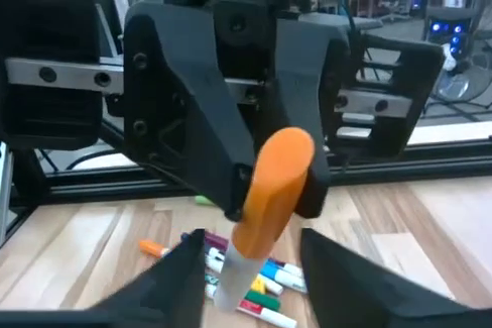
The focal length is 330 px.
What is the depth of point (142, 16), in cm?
10.7
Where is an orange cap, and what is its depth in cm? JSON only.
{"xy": [152, 247], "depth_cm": 36.9}
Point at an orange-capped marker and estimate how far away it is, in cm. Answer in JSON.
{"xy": [286, 151], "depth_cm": 6.9}
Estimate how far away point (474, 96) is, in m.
2.65
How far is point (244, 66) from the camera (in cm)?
13.7
